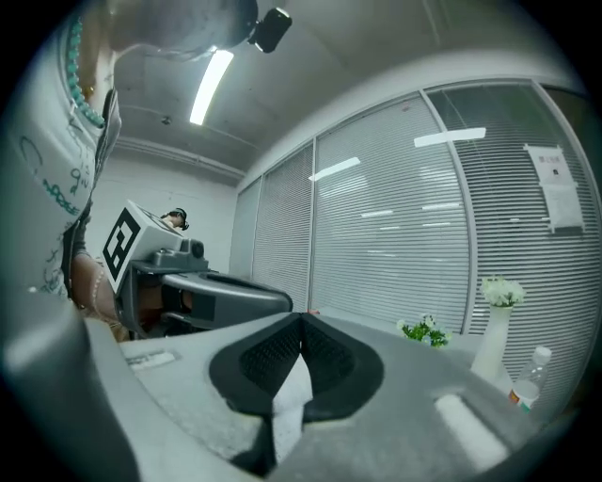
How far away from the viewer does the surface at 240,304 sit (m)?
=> 0.086 metres.
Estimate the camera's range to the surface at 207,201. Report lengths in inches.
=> 105.8 inches.
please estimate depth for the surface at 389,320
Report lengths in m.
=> 0.732 metres.
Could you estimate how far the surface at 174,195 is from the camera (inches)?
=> 89.2 inches.
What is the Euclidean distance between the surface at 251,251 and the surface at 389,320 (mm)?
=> 1939 millimetres.
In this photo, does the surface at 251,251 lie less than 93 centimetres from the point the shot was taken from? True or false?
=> False.
